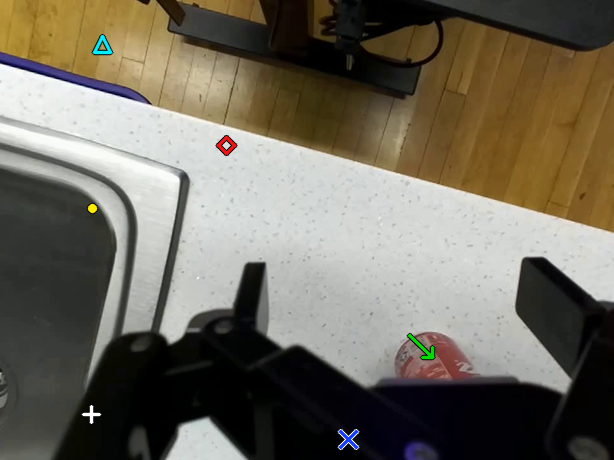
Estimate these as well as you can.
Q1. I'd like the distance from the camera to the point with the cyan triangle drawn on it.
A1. roughly 1.232 m

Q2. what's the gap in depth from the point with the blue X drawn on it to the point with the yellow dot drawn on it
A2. roughly 0.306 m

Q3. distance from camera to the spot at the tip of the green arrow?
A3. roughly 0.346 m

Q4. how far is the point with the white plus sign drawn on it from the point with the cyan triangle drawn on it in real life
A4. roughly 1.354 m

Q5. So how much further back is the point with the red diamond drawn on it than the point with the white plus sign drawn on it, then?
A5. roughly 0.289 m

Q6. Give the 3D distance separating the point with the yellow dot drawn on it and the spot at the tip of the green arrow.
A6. roughly 0.290 m

